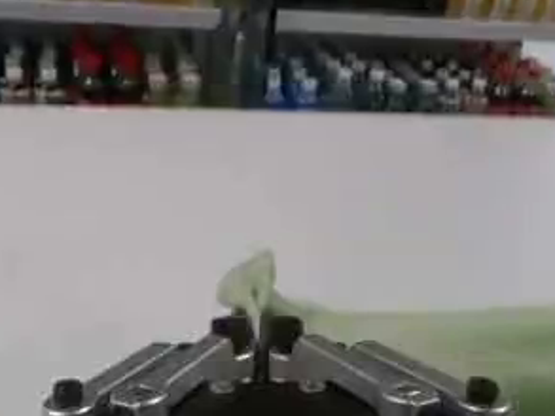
Prompt: Which is closest to the camera between the surface at (x=161, y=186) and the surface at (x=351, y=129)?
Response: the surface at (x=161, y=186)

Prompt: Which one is closer up, the surface at (x=116, y=123) or the surface at (x=4, y=261)?
Response: the surface at (x=4, y=261)

Prompt: how far is the surface at (x=105, y=269) from the surface at (x=4, y=261) in real life
Response: 5.6 centimetres

Prompt: Depth of the surface at (x=84, y=307) from the viewer?
Response: 32.1 centimetres

Prompt: Are the camera and the surface at (x=105, y=269) separated by more than 70 centimetres?
Response: no

